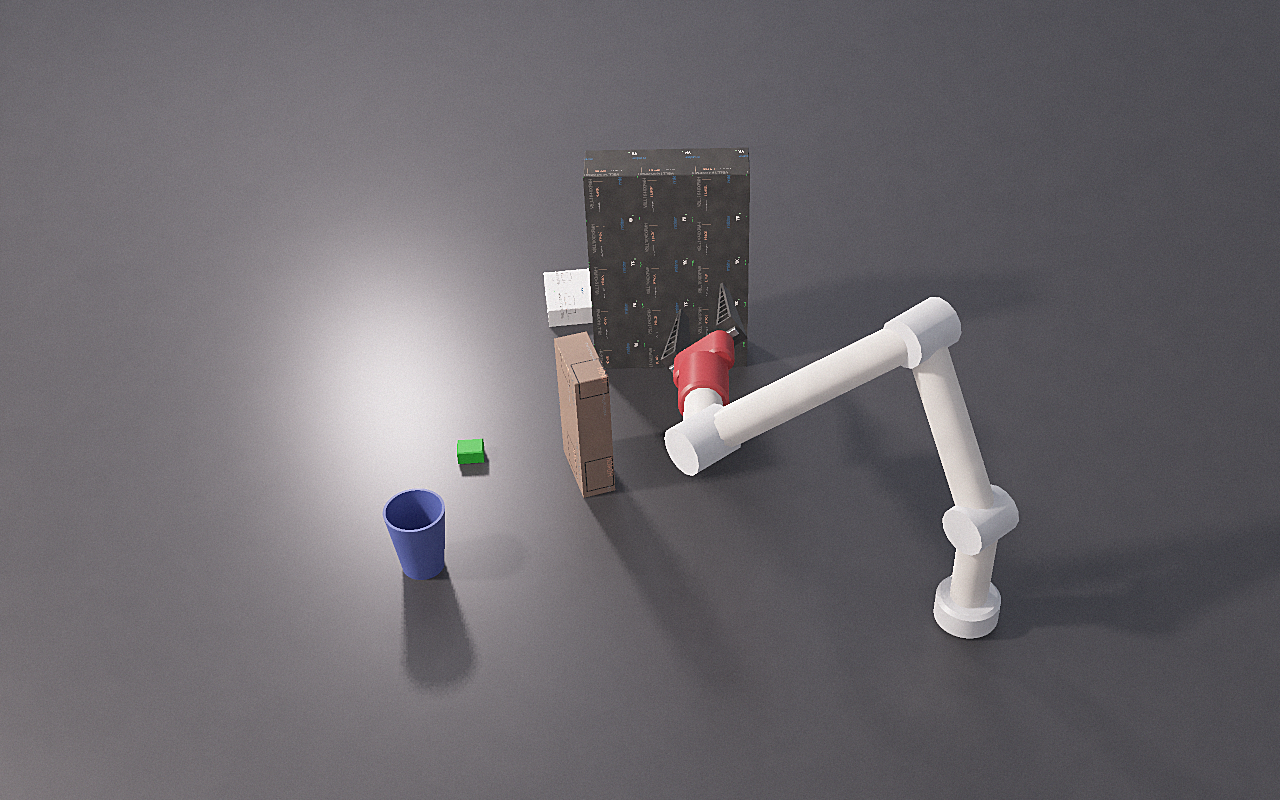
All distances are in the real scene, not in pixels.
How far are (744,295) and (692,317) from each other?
0.240 ft

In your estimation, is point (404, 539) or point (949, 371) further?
point (404, 539)

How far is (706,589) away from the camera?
1694mm

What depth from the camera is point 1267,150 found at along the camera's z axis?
92.13 inches

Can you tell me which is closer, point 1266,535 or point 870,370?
point 870,370

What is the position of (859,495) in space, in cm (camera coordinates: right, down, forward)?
(25.7, 11.2, 179.9)

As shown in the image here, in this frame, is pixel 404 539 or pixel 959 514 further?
pixel 404 539

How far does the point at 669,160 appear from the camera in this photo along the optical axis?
1824 millimetres

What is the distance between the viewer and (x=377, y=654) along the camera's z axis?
1.639 meters

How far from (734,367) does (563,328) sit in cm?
24.3

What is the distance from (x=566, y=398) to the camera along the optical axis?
176.9cm

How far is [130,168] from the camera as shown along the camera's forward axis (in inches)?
94.80

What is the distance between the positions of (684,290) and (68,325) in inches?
33.86

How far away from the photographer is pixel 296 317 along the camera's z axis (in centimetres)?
209.8

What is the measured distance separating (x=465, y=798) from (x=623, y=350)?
67.3 cm

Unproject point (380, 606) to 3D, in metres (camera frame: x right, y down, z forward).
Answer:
(-0.286, 0.227, 1.691)

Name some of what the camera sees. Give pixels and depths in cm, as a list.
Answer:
- block [470,451]: 185.2 cm

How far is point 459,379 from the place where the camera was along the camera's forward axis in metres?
1.986
